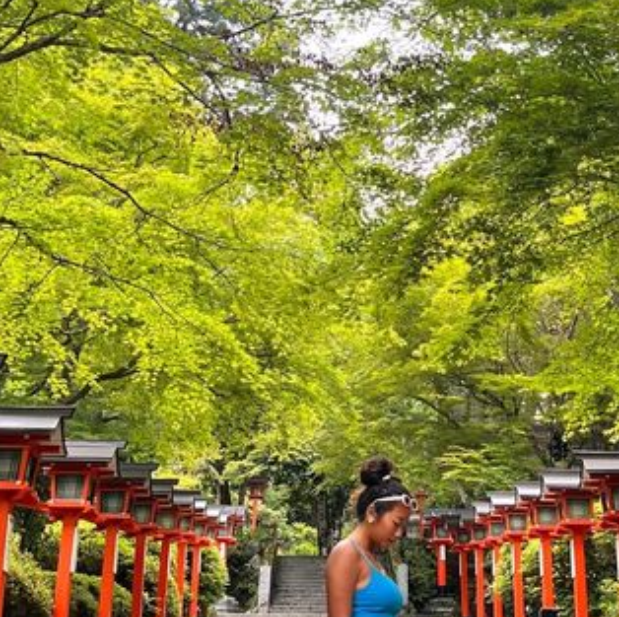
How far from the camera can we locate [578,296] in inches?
484

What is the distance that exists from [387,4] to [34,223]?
436cm

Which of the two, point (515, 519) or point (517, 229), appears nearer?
point (517, 229)

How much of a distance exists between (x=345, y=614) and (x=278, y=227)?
9.54m

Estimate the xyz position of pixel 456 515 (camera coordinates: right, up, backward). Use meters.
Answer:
(3.97, -5.59, -26.06)

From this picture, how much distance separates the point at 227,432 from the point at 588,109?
37.3 feet

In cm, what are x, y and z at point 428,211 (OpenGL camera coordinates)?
(98, 79, -799)

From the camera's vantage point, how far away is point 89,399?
1798 centimetres

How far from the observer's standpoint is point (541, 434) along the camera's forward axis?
23.2 m

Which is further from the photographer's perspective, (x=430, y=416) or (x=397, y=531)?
(x=430, y=416)

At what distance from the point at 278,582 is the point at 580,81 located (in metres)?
30.5

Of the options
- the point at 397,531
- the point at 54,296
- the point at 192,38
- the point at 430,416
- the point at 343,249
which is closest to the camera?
the point at 397,531

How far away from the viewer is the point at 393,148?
9053mm

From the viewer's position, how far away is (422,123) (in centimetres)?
812

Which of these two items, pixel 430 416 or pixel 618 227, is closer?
pixel 618 227

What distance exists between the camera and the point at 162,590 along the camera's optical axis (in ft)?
63.3

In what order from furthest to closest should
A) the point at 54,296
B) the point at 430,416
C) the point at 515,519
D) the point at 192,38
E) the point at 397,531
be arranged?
the point at 430,416 > the point at 515,519 > the point at 54,296 > the point at 192,38 > the point at 397,531

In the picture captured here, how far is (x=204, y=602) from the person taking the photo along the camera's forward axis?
88.9 feet

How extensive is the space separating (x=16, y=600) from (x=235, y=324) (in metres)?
4.04

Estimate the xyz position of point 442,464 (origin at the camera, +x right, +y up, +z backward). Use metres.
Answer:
(3.43, -4.00, -24.85)

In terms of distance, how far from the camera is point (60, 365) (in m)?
14.5

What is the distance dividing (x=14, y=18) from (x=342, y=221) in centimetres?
334

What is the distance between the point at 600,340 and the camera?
1121 cm
